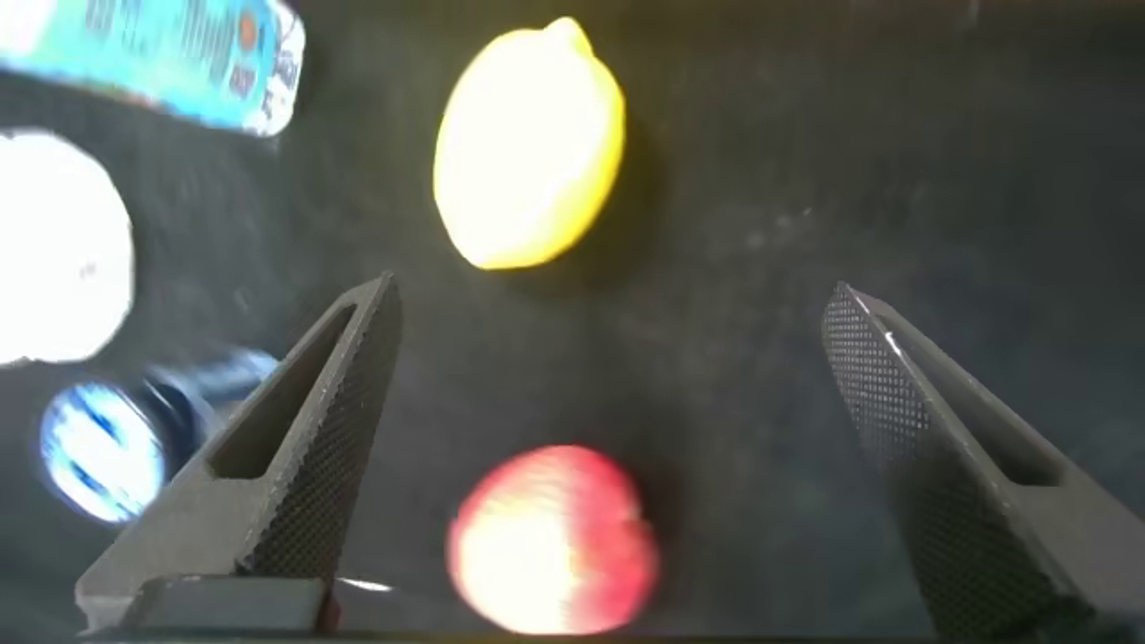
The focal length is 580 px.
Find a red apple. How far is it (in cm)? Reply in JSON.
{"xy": [550, 537], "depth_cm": 19.3}
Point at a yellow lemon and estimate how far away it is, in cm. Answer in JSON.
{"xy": [530, 136], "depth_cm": 18.7}
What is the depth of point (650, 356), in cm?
24.0
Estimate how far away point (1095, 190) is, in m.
0.20
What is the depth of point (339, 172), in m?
0.25
